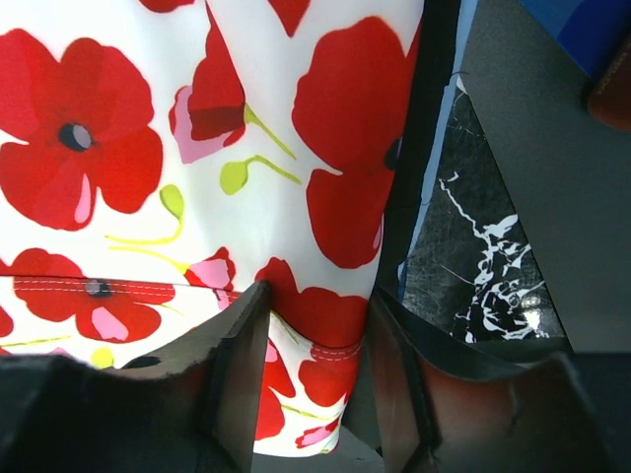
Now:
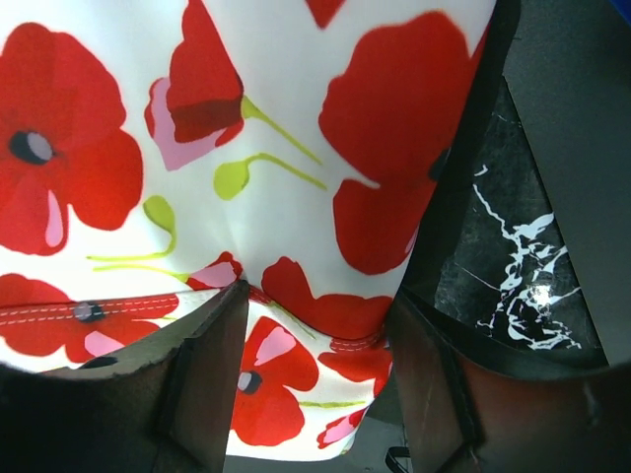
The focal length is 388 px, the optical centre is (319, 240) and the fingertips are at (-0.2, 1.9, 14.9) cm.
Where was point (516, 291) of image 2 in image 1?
[488, 285]
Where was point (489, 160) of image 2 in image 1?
[459, 167]
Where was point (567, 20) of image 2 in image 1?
[517, 50]
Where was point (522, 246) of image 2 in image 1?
[491, 244]
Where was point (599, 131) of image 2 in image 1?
[551, 143]
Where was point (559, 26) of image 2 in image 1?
[511, 54]
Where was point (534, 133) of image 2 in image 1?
[497, 144]
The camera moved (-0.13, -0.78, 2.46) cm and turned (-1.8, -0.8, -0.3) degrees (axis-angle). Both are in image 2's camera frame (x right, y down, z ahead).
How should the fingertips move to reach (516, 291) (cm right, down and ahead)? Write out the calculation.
Match in image 1: (488, 285)
Lens distortion: small
Without the rotation = (488, 285) rotated by (1.8, 0.8, 0.3) degrees = (494, 274)
Disparity in x = 494 - 516 = -22 px
Pixels from centre = 494 - 319 = 175 px
Depth = (focal length × move right - pixels from centre × move ahead) / disparity = (388 × (-0.13) - 175 × 2.46) / (-22) = (-50.44 - 430.5) / (-22) = -480.94 / (-22) = 21.9 cm
Right of the camera = (x - centre x) × depth / focal length = (516 - 319) × 21.9 / 388 = 11.1 cm
Down from the camera = (y - centre y) × depth / focal length = (291 - 240) × 21.9 / 388 = 2.9 cm
Offset = (right, down, depth) - fingertips = (11.1, 2.9, 21.9) - (-0.2, 1.9, 14.9) = (11.3, 1.0, 7.0) cm
Is that point where the fingertips would close? no
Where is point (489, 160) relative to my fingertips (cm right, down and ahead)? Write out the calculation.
Match in image 1: (459, 167)
Lens distortion: small
Without the rotation = (459, 167) rotated by (1.8, 0.8, 0.3) degrees = (466, 155)
Disparity in x = 466 - 489 = -23 px
Pixels from centre = 466 - 319 = 147 px
Depth = (focal length × move right - pixels from centre × move ahead) / disparity = (388 × (-0.13) - 147 × 2.46) / (-23) = (-50.44 - 361.62) / (-23) = -412.06 / (-23) = 17.9 cm
Right of the camera = (x - centre x) × depth / focal length = (489 - 319) × 17.9 / 388 = 7.8 cm
Down from the camera = (y - centre y) × depth / focal length = (160 - 240) × 17.9 / 388 = -3.7 cm
Offset = (right, down, depth) - fingertips = (7.8, -3.7, 17.9) - (-0.2, 1.9, 14.9) = (8.0, -5.6, 3.0) cm
Is that point where the fingertips would close? no
